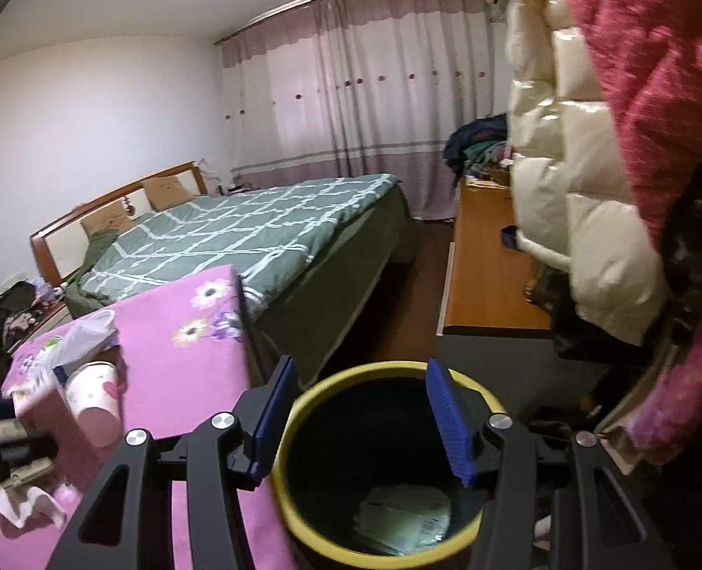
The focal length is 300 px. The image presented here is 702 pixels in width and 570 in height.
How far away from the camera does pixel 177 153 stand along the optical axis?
2561 mm

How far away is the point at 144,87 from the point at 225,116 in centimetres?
118.2

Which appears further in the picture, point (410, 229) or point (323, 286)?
point (410, 229)

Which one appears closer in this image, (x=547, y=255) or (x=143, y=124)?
(x=547, y=255)

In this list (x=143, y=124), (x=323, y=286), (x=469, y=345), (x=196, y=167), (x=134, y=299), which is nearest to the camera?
(x=134, y=299)

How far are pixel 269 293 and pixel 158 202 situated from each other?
2.194 m

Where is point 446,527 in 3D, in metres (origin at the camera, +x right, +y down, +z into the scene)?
(0.135, 0.351, 0.317)

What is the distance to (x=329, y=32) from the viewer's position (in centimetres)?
224.4

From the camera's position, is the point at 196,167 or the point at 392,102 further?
the point at 196,167

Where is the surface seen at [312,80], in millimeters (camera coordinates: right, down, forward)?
(-414, -2095, 2578)

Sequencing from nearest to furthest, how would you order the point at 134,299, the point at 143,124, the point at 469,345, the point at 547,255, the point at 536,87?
the point at 536,87
the point at 547,255
the point at 134,299
the point at 469,345
the point at 143,124

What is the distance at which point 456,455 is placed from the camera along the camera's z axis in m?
0.071

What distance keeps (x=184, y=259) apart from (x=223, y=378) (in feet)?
3.882

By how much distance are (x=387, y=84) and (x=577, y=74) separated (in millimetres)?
2789

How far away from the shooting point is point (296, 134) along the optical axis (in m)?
2.918

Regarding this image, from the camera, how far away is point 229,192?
3.238 m

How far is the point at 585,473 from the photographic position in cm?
4.5

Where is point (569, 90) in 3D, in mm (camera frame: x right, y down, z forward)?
(205, -187, 187)

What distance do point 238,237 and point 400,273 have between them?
1162 millimetres

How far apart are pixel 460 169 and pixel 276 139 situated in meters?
2.046

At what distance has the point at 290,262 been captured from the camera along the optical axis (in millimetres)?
966

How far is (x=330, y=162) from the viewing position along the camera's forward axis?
2948 mm

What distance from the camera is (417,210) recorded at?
9.235 feet
